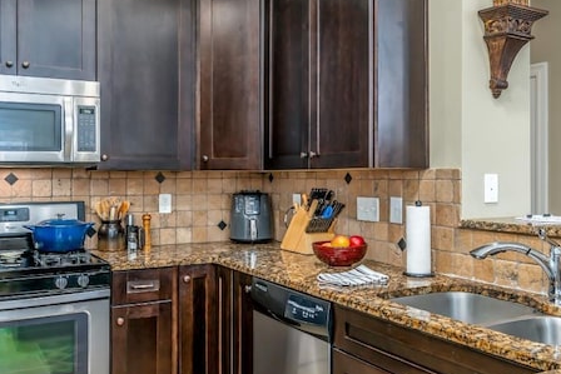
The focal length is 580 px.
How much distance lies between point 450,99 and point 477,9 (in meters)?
0.39

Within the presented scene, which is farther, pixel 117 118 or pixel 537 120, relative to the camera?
pixel 537 120

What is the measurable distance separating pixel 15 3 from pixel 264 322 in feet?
6.12

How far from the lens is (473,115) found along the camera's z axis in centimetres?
237

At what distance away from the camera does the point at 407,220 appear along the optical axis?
239cm

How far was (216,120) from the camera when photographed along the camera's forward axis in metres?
3.13

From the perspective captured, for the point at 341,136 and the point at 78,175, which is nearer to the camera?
the point at 341,136

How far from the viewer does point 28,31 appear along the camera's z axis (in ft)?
8.84

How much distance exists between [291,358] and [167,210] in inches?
54.9

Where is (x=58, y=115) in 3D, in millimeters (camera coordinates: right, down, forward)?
(-1064, -342, 2747)

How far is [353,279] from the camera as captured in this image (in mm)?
2241

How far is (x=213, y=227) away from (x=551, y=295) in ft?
6.81

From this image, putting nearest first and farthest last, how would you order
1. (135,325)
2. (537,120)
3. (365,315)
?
(365,315) → (135,325) → (537,120)

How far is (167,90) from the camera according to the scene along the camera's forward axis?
3.05 m

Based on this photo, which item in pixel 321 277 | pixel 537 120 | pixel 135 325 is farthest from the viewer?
pixel 537 120

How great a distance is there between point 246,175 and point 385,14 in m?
1.61

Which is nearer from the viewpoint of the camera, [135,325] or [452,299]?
[452,299]

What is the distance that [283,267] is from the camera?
2.63m

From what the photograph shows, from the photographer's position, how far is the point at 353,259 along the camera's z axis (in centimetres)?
254

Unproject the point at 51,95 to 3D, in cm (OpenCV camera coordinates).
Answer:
(-109, -44, 273)

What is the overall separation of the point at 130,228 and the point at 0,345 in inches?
36.0

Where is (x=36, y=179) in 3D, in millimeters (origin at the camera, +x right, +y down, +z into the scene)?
(-1270, -39, 2996)

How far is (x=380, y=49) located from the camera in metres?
2.34
